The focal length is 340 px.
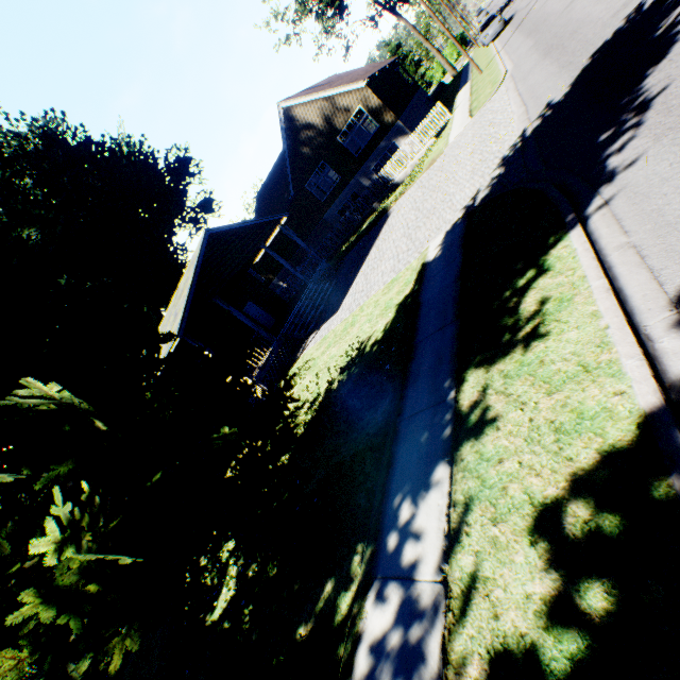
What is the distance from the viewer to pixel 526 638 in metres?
2.50

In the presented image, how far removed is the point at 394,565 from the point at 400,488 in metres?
0.93

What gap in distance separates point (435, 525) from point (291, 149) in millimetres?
31058

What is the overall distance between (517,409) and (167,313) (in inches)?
834

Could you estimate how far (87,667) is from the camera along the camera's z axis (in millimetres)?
4164

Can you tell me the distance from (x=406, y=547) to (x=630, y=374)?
2894 millimetres

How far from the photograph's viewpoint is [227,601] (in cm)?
661

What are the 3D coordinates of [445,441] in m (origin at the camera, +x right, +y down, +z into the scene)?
(1.37, 1.32, 4.42)

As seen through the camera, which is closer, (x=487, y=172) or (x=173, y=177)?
(x=487, y=172)

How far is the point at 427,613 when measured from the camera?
322 cm

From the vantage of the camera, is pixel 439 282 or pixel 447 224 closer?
pixel 439 282

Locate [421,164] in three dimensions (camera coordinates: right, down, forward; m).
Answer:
(4.90, -10.60, 20.50)

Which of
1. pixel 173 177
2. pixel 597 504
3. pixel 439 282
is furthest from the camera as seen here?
pixel 173 177

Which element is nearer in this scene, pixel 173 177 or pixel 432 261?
pixel 432 261

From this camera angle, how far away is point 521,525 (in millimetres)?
3014

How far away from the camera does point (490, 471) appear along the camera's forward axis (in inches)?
142

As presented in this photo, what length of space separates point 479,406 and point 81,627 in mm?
4726

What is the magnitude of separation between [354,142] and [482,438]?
145 feet

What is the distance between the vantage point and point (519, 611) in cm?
264

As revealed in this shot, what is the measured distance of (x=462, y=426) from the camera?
4324mm

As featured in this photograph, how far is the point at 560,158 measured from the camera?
674 centimetres

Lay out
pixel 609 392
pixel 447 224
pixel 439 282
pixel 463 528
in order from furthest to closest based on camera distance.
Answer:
1. pixel 447 224
2. pixel 439 282
3. pixel 463 528
4. pixel 609 392

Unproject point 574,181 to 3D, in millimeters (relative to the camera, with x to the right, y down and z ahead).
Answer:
(4059, -2752, 5891)
